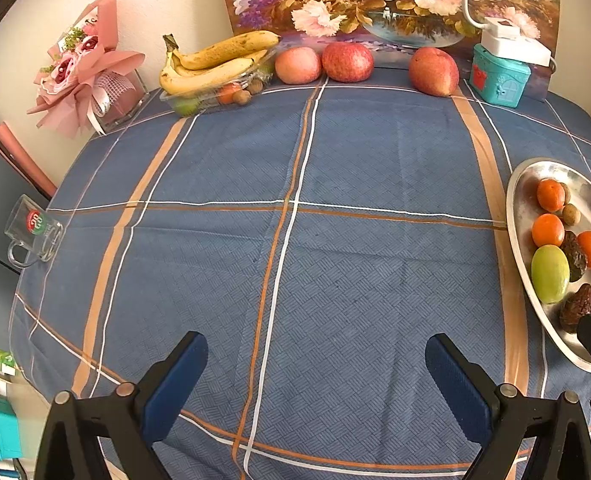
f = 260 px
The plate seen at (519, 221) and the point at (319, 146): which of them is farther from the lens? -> The point at (319, 146)
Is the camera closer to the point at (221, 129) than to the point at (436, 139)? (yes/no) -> No
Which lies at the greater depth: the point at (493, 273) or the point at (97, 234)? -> The point at (97, 234)
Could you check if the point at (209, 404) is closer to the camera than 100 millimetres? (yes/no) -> No
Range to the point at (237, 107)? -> 357 millimetres
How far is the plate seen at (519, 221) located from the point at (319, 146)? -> 226 millimetres
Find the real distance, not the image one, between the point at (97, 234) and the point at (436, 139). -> 459 millimetres
